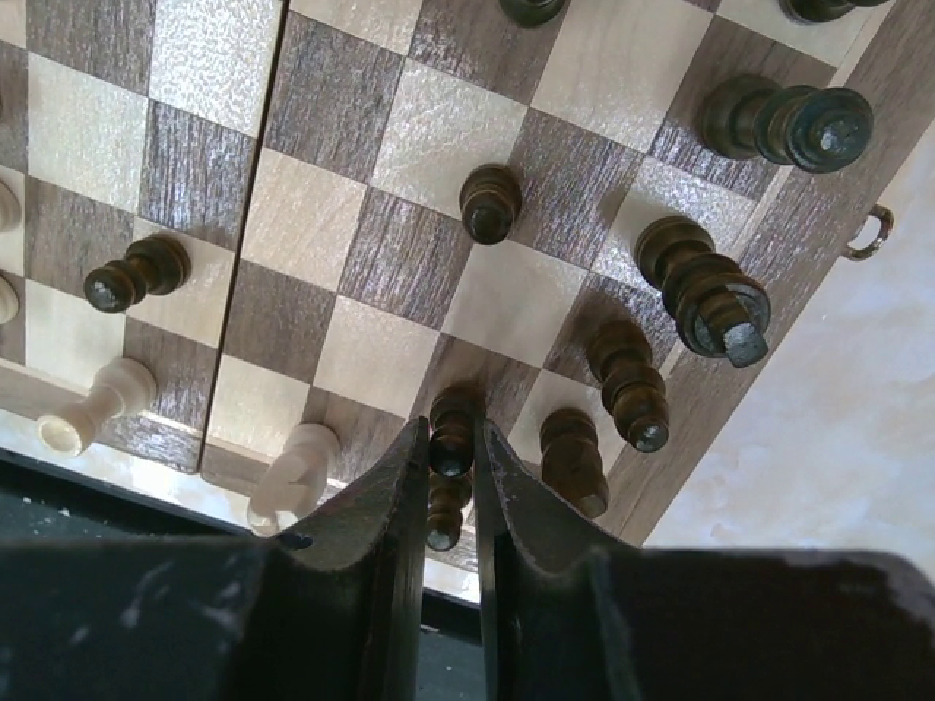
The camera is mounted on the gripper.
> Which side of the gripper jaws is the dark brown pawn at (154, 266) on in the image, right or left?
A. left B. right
A
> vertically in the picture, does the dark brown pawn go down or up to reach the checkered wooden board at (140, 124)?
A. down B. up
B
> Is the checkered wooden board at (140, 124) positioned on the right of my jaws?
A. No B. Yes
A
